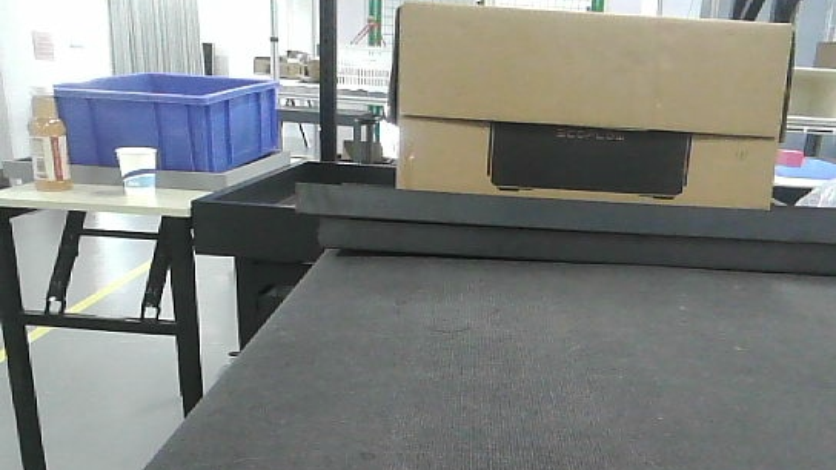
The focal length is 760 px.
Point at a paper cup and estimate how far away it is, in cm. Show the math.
Location: (139, 160)
Edge pixels: (136, 148), (136, 192)
Size in the image = 192 − 148 = 44 px
True size ≈ 7.7 cm
Depth = focal length × true size ÷ size in the image = 760 × 7.7 ÷ 44 = 133.0 cm
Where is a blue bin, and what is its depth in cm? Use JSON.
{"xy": [206, 122], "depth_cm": 141.5}
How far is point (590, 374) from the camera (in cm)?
60.2
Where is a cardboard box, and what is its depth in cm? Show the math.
Location: (520, 102)
Edge pixels: (394, 95), (782, 117)
Size in the image = √((782 − 394)² + (117 − 95)²) = 389 px
True size ≈ 45.8 cm
Depth = focal length × true size ÷ size in the image = 760 × 45.8 ÷ 389 = 89.5 cm
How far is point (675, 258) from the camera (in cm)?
92.6
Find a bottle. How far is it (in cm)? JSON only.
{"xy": [49, 145], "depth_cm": 132.5}
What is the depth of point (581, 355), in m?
0.639
